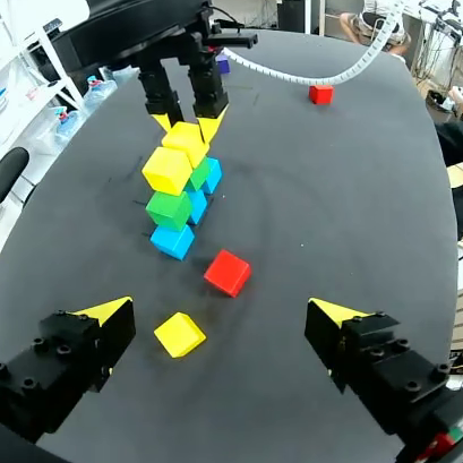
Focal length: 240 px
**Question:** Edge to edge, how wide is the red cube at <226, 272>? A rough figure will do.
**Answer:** Looks like 3 centimetres.

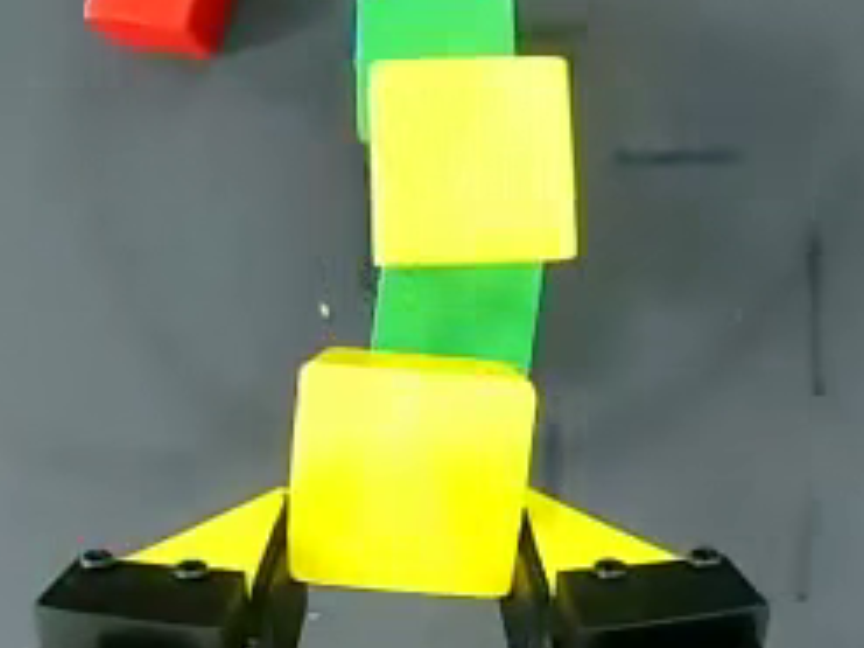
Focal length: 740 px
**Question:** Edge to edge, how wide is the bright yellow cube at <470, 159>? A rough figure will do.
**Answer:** Looks like 3 centimetres.

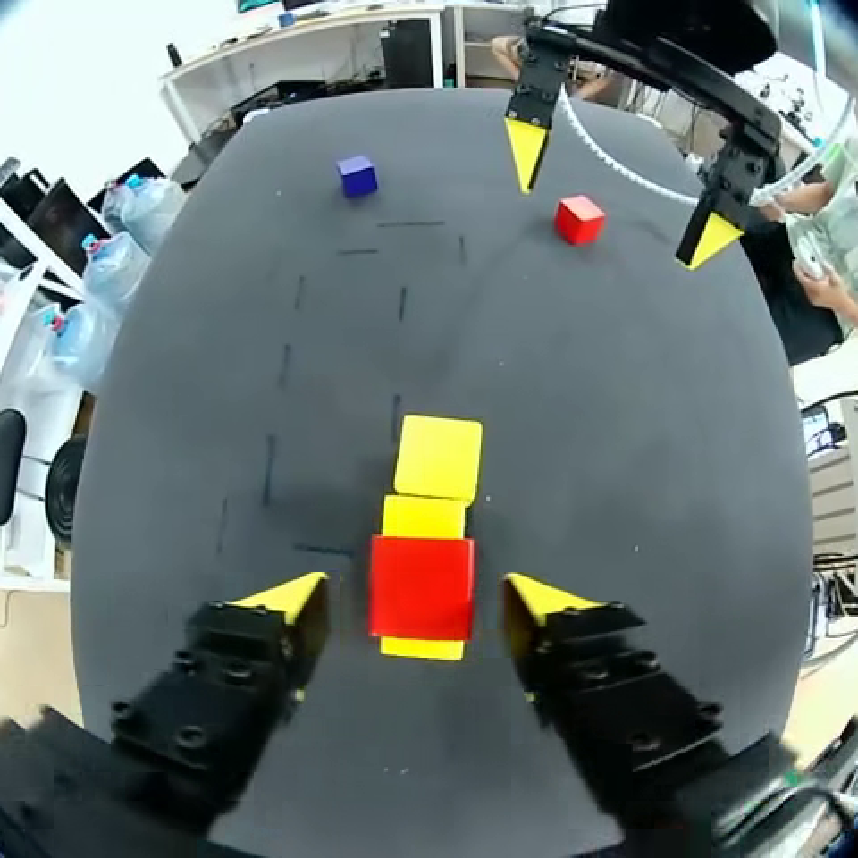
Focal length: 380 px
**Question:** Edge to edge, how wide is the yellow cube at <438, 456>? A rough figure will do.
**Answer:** Looks like 3 centimetres.

